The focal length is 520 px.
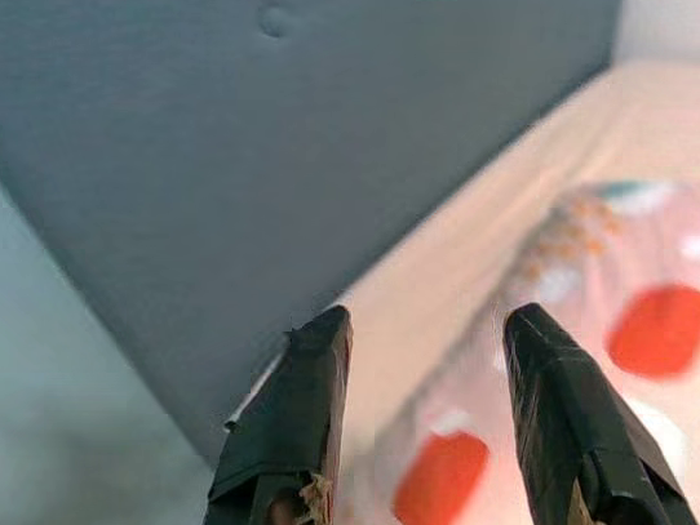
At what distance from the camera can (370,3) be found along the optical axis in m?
0.466

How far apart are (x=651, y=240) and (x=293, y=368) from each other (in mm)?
345

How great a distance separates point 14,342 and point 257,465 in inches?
20.27

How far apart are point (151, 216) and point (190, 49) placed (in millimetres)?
129

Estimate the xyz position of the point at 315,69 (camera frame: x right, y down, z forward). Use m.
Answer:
(-0.029, -0.168, 0.457)

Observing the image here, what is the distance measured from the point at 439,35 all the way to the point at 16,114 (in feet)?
1.283

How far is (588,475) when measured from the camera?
6.4 cm

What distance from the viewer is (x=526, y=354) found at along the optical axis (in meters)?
0.090

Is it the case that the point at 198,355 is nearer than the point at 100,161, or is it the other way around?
the point at 100,161

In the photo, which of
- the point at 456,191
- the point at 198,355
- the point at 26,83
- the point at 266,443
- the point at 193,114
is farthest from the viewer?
the point at 456,191

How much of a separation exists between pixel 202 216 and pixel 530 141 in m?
0.505

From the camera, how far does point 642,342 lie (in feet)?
0.932

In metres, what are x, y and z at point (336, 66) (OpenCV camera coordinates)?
(-0.012, -0.176, 0.471)

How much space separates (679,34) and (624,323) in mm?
739

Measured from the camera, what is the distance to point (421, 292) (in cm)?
56.1

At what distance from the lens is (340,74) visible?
0.477 m

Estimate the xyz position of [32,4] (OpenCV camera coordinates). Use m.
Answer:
(-0.183, -0.149, 0.311)

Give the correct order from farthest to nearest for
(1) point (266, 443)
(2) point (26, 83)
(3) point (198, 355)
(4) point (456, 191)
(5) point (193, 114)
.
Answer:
(4) point (456, 191)
(3) point (198, 355)
(5) point (193, 114)
(2) point (26, 83)
(1) point (266, 443)

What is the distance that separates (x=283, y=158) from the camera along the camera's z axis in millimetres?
474

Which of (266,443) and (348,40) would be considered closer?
(266,443)

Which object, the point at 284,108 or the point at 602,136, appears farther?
the point at 602,136

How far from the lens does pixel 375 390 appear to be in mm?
483

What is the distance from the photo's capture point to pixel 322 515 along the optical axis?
2.67 inches
